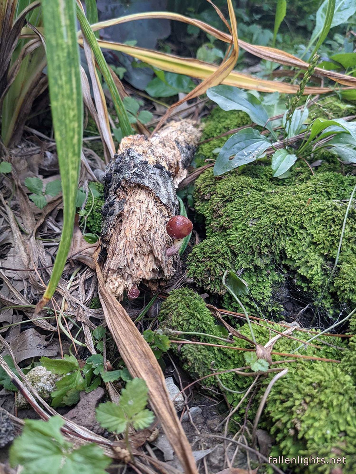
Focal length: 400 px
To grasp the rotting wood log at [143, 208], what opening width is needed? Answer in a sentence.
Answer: To grasp the rotting wood log at [143, 208], the gripper must open about 71 mm.
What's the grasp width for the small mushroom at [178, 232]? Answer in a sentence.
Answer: The breadth of the small mushroom at [178, 232] is about 22 mm.
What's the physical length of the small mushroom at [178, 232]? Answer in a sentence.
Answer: Based on the photo, the length of the small mushroom at [178, 232] is estimated at 40 mm.
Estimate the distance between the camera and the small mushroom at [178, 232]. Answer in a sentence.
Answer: The photo places the small mushroom at [178, 232] at a depth of 378 mm.
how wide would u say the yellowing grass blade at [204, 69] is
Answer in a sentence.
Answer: Measured across, the yellowing grass blade at [204, 69] comes to 18 mm.
